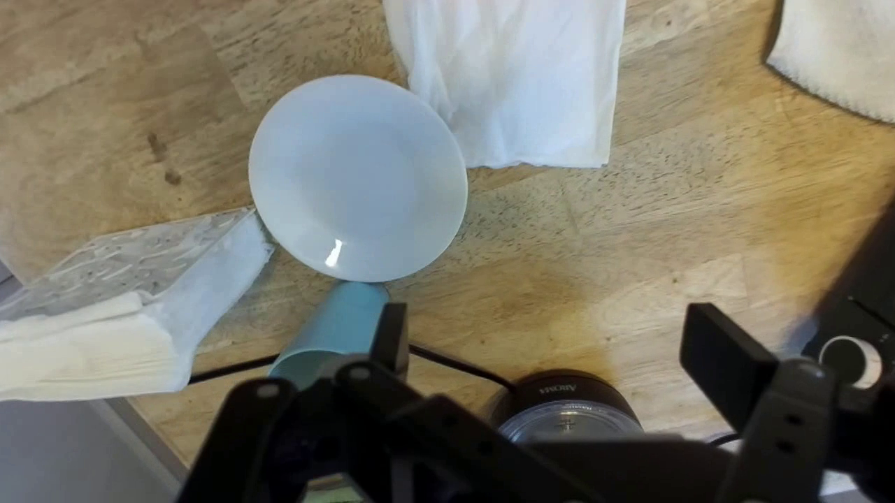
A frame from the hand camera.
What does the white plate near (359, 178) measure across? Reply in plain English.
The white plate near (359, 178): about 167 mm.
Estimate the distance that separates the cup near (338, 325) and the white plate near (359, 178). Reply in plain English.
118 mm
